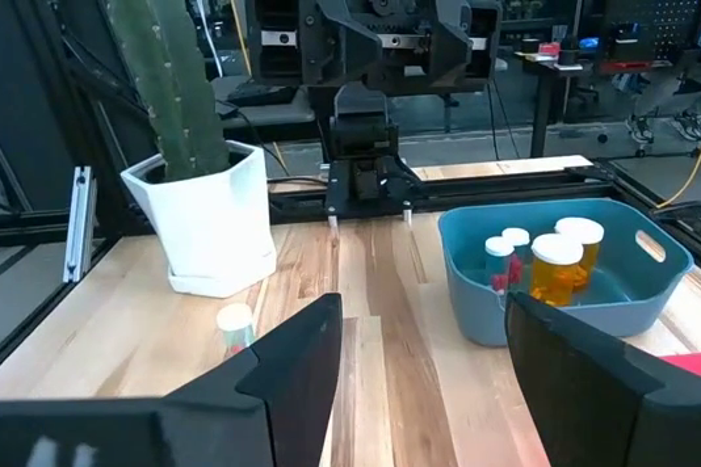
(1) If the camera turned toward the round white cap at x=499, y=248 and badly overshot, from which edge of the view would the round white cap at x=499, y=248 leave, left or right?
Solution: Left.
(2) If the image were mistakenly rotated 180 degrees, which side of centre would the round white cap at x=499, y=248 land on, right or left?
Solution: Left.
